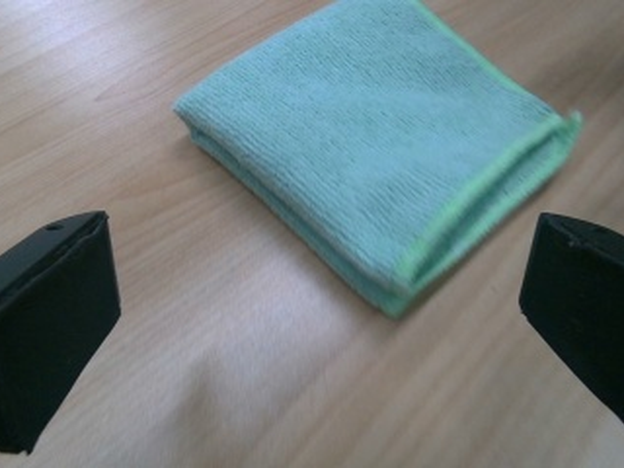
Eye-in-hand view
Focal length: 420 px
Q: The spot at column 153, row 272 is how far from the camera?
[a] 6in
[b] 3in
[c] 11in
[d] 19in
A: a
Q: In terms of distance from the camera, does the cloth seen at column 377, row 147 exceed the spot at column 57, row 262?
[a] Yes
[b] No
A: a
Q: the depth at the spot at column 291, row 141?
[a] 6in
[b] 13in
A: a
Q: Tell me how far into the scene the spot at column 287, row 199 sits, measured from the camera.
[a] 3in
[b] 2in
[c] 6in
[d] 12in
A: c
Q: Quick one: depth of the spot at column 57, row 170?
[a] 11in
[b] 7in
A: b
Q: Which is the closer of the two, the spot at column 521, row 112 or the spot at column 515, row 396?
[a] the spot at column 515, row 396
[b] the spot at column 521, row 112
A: a
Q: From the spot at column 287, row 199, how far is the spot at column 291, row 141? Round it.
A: 1in
